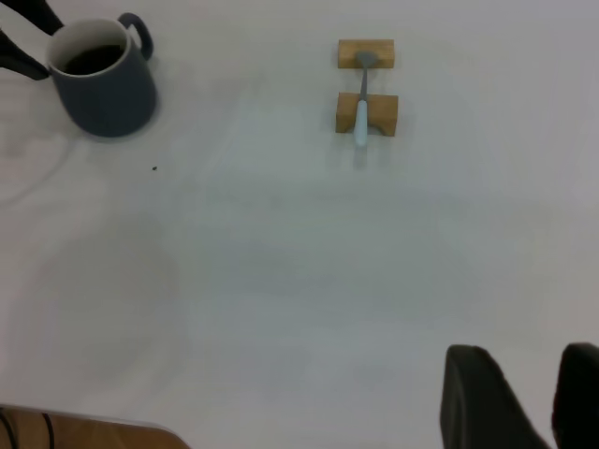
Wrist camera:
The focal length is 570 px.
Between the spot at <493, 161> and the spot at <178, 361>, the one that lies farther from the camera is the spot at <493, 161>.
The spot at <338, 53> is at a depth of 63.5cm.
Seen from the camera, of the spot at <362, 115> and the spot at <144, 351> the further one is the spot at <362, 115>.
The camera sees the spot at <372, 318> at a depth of 49.4cm.
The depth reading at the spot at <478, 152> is 58.1cm.
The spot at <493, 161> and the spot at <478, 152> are 1.7cm apart.
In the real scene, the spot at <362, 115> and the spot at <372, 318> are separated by 20.7cm, point to point.
